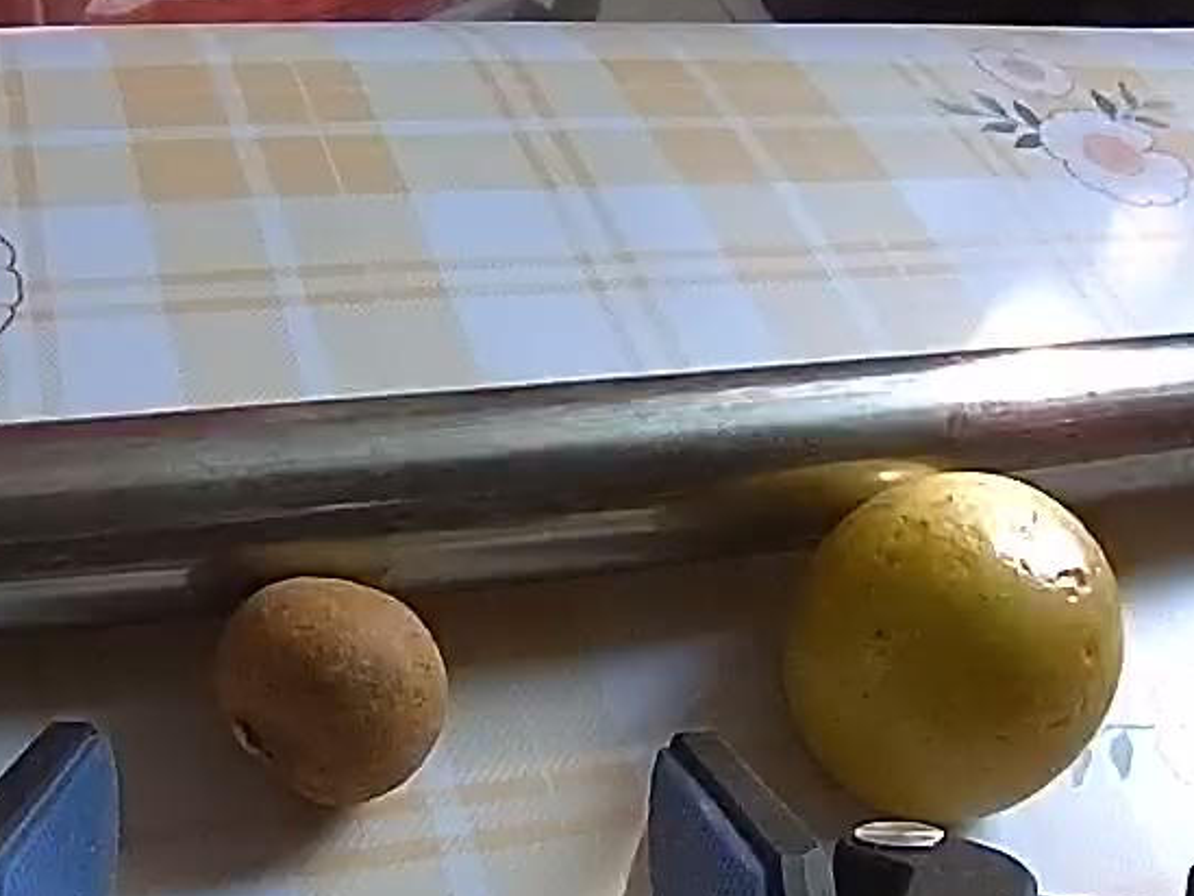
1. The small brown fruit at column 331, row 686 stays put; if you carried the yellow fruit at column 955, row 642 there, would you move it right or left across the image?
left
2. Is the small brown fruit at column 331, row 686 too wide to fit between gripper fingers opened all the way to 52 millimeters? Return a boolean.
False
